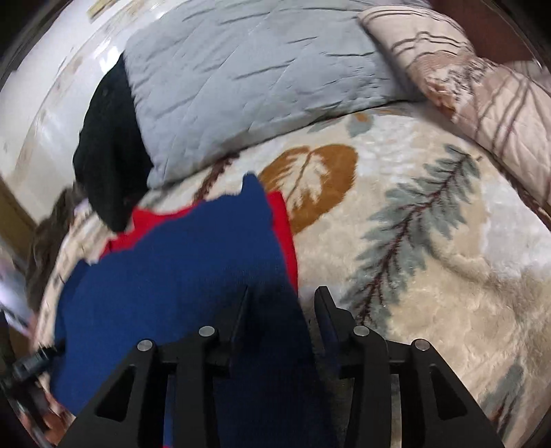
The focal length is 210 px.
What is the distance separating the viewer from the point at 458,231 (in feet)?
0.335

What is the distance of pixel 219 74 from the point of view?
221 mm

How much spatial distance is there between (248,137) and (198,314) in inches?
9.24

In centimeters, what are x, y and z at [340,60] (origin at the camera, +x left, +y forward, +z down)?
(-8.5, 21.0, -24.4)

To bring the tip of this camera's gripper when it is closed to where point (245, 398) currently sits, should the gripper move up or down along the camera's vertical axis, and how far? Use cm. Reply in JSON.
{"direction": "down", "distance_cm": 5.1}

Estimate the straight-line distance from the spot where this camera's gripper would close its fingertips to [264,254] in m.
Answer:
0.031

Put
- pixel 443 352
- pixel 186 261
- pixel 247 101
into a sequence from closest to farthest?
pixel 443 352, pixel 186 261, pixel 247 101

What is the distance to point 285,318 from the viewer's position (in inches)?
4.63

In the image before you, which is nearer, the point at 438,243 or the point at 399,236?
the point at 438,243

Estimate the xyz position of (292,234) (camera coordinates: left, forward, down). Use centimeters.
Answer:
(-1.1, 16.5, -0.1)

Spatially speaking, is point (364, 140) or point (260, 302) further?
point (364, 140)

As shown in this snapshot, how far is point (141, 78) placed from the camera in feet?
0.714

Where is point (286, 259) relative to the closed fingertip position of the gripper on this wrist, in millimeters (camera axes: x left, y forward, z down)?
(-4, 12, -21)

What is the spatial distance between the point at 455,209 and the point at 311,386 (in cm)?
14.8

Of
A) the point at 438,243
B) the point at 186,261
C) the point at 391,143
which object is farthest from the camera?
the point at 391,143

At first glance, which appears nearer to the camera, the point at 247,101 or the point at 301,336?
the point at 301,336

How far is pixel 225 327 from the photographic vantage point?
0.082m

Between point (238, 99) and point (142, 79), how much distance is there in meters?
0.185

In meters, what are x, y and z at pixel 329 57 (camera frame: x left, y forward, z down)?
(-0.069, 0.210, -0.247)

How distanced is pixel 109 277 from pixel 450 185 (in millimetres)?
335

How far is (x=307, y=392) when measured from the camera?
0.288ft

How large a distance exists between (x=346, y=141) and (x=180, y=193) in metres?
0.231

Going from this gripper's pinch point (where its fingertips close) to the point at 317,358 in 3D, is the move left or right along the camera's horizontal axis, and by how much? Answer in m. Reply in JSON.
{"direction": "right", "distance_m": 0.020}

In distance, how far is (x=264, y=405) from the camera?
8.4 centimetres

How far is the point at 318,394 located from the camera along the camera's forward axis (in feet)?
0.282

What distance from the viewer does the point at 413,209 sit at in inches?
5.15

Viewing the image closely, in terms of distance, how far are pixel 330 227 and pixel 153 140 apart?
27.8 cm
